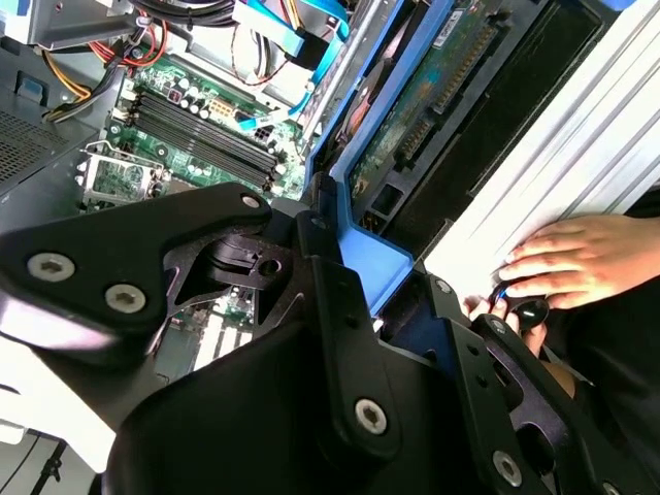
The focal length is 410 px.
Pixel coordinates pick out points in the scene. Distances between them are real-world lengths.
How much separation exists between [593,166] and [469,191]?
0.383m

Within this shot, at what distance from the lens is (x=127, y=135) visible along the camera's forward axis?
0.372 metres

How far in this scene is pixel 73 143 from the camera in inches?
13.54

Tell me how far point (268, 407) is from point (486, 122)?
0.305 ft

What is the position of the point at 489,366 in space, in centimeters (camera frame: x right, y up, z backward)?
(3.7, -2.8, -9.4)

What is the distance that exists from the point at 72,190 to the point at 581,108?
0.488 meters

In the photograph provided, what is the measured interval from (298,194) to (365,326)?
0.332 metres

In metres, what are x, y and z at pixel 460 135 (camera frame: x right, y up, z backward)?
(0.037, 0.031, -0.116)

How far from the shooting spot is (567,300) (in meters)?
0.451

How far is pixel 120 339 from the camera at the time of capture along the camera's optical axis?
6.2 centimetres

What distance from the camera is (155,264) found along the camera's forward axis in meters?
0.075

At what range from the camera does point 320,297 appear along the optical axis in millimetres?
85

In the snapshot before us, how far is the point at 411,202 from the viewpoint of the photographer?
0.420 ft

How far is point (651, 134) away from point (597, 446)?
437mm

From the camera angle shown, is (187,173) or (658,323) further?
(658,323)

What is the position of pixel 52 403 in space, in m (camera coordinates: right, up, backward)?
(-0.044, -0.025, -0.065)

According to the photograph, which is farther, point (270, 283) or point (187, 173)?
point (187, 173)

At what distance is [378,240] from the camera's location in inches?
4.95

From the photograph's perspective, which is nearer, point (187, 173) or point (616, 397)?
point (187, 173)

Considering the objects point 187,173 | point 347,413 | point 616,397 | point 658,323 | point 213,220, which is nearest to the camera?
point 347,413

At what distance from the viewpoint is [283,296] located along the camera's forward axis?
0.346 feet

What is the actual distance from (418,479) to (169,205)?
74 mm

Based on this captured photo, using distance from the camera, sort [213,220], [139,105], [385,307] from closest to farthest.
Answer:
[213,220], [385,307], [139,105]
